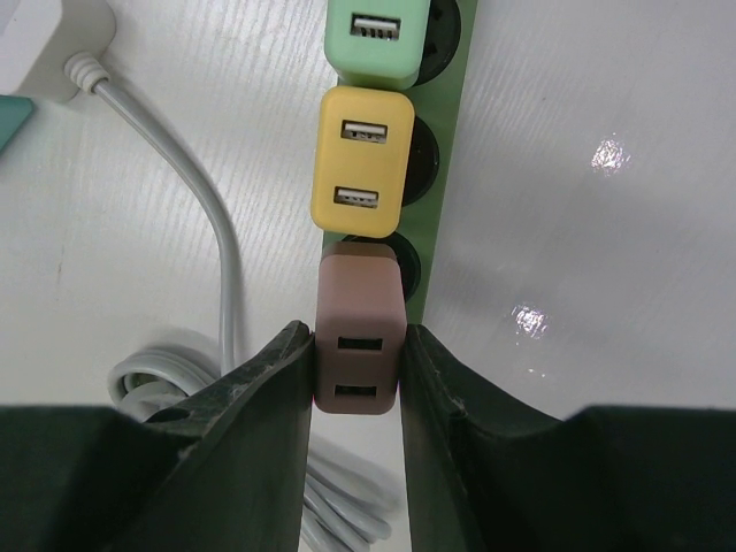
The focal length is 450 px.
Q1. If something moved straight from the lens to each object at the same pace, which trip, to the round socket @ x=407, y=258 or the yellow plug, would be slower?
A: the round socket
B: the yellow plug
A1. A

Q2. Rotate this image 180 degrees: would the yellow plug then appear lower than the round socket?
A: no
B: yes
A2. B

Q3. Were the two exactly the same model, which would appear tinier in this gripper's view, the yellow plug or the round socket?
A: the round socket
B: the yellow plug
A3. A

